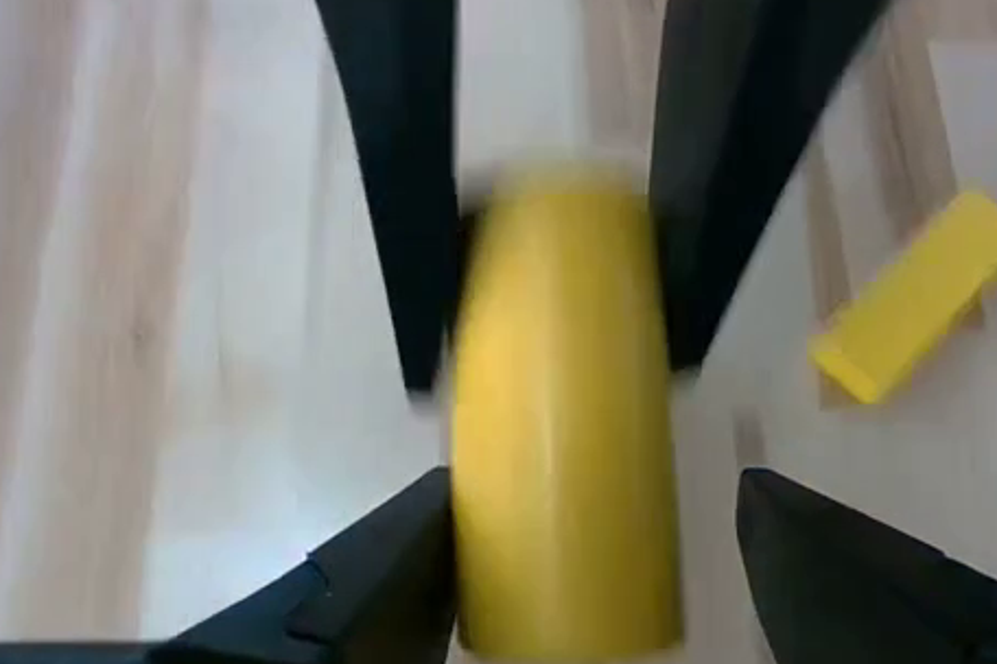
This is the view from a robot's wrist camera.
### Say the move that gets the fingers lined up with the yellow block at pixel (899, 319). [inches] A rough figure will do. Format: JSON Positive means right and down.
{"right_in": 4, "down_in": 0}

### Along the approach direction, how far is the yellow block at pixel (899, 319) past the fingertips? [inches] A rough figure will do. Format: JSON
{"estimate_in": 4}

